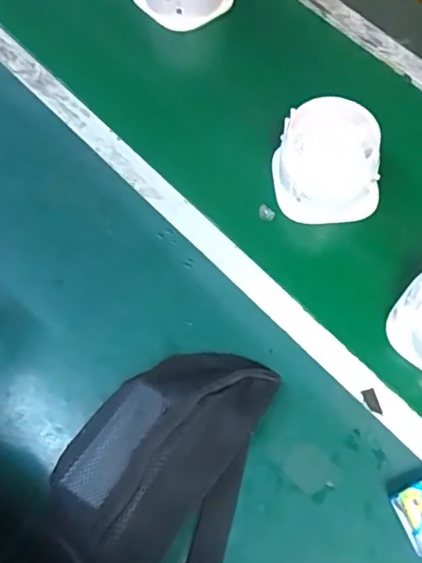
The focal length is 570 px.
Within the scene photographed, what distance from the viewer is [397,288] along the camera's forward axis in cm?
70.7

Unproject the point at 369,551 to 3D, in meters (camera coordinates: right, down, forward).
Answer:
(0.158, 0.269, 0.553)

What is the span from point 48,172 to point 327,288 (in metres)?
0.386

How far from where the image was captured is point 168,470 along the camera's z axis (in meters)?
0.527

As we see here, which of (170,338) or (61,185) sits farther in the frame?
(61,185)

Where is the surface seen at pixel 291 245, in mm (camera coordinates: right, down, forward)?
(111, -49, 768)

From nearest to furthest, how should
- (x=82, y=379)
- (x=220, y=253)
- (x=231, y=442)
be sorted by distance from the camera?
(x=231, y=442), (x=82, y=379), (x=220, y=253)

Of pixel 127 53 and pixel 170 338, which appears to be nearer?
pixel 170 338

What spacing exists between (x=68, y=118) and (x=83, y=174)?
0.099 metres

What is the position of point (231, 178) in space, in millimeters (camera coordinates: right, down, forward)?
(31, -141, 792)

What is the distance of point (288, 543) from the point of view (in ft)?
1.825

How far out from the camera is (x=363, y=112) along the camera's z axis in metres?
0.702

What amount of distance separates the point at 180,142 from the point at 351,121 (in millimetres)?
243

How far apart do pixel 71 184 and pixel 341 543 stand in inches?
20.79

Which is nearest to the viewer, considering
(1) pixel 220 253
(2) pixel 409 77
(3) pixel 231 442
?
(3) pixel 231 442

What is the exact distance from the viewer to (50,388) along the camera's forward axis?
2.125 ft

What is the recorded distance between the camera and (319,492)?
578 millimetres

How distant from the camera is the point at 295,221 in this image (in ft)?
2.554

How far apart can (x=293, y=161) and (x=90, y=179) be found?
0.260m

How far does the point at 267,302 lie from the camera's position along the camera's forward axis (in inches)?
26.86

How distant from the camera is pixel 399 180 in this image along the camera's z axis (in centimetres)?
77.8

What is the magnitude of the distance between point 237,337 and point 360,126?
308 millimetres

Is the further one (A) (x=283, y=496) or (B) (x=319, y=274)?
(B) (x=319, y=274)
